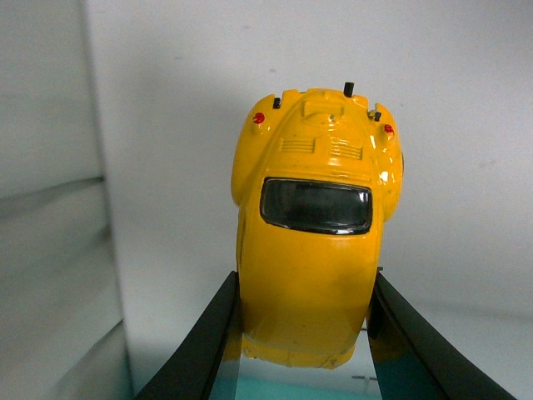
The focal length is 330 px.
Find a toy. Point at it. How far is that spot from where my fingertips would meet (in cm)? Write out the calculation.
Where the fingertips would meet: pixel (295, 274), depth ≈ 10.2 cm
Toy: pixel (317, 174), depth ≈ 7.7 cm
Forward = object depth - fingertip depth = 7.7 - 10.2 = -2.5 cm
Right of the fingertips ≈ 0.3 cm
Down from the fingertips ≈ -2.8 cm
Distance = sqrt(forward^2 + right^2 + down^2) = sqrt((-2.5)^2 + 0.3^2 + (-2.8)^2) = 3.8 cm
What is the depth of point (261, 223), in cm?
7.9
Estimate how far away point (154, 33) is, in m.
0.220
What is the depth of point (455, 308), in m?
0.229
